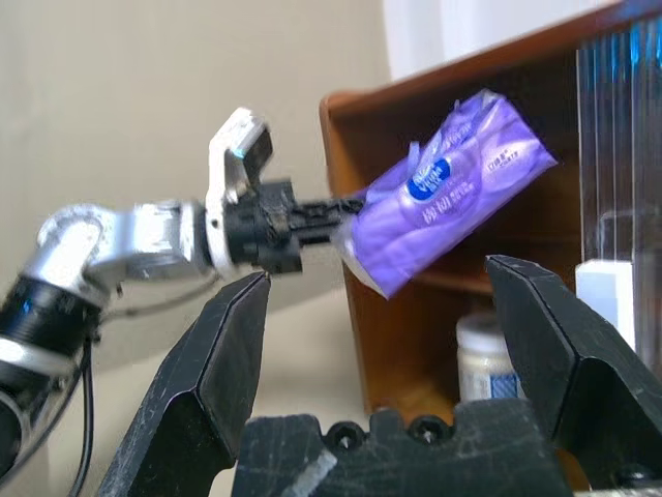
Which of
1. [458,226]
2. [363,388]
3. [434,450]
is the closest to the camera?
[434,450]

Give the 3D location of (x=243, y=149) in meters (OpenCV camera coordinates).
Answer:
(-0.064, -0.075, 0.301)

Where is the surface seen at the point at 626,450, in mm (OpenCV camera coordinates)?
(46, 31, 61)

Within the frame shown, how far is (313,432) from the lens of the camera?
0.201 feet

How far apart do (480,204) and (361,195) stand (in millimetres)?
89

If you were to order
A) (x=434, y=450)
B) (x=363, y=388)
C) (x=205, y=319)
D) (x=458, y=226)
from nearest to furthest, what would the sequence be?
1. (x=434, y=450)
2. (x=205, y=319)
3. (x=458, y=226)
4. (x=363, y=388)

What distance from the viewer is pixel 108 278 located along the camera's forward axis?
0.942ft

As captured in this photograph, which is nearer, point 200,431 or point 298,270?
point 200,431

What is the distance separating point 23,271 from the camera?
10.44 inches

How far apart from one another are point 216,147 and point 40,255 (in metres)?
0.140

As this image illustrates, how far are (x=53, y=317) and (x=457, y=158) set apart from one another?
10.75 inches

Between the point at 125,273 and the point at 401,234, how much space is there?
0.654 ft

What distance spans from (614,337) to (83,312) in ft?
0.997

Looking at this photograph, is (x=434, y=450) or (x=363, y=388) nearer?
(x=434, y=450)

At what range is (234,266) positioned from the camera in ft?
0.968

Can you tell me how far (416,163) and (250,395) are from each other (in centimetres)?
19.4

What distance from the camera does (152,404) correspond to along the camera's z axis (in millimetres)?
65

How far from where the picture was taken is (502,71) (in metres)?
0.245

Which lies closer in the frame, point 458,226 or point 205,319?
point 205,319

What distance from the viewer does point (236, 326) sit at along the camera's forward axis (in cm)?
8.4

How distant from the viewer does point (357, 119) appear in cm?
35.9

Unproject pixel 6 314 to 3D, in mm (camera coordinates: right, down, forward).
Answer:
(-208, 42, 254)

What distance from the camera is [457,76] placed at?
10.18 inches
